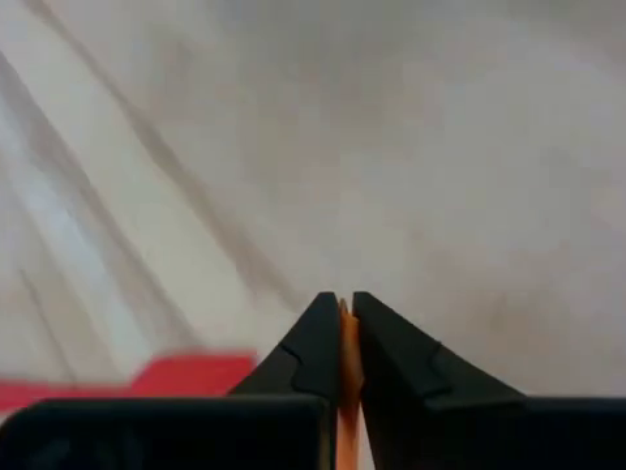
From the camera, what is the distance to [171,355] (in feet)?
0.616

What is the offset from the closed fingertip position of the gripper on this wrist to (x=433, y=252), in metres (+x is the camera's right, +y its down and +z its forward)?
(0.036, -0.013, 0.043)

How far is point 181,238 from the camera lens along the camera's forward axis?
7.75 inches

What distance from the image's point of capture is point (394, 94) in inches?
6.63

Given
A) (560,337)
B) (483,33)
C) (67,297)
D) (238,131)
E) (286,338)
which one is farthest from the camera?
(67,297)

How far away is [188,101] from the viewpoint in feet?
0.688

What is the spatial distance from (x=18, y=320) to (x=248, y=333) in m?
0.150

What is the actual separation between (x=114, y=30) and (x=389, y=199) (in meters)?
0.195

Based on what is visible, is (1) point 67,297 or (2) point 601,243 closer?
(2) point 601,243

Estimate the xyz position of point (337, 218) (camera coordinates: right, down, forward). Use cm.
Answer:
(0.9, -0.6, 16.9)

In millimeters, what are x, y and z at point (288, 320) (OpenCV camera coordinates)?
(-10, 34, 170)

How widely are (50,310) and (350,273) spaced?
17.0 centimetres

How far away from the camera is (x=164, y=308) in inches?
7.63

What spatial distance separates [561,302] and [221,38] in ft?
0.613

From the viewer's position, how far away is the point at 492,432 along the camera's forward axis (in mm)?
40

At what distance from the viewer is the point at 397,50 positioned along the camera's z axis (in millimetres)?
171

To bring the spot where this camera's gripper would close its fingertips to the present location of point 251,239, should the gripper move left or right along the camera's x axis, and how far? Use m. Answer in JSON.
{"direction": "left", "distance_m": 0.034}

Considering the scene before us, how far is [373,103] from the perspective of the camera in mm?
171

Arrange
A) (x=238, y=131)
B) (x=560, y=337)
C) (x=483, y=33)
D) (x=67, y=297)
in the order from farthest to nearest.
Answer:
(x=67, y=297), (x=238, y=131), (x=483, y=33), (x=560, y=337)

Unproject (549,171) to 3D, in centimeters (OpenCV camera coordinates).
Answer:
(7.9, -2.1, 14.3)

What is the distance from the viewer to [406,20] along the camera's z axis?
17.2 cm

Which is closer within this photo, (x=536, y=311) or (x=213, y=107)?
(x=536, y=311)

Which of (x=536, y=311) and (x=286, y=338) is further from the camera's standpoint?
(x=536, y=311)

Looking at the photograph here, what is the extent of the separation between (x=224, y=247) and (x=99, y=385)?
95 mm

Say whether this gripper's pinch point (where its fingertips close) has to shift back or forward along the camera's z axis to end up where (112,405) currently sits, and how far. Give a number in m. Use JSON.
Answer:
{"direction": "back", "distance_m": 0.075}

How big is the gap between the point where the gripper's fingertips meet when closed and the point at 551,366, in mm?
75

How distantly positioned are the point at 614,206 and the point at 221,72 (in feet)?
0.563
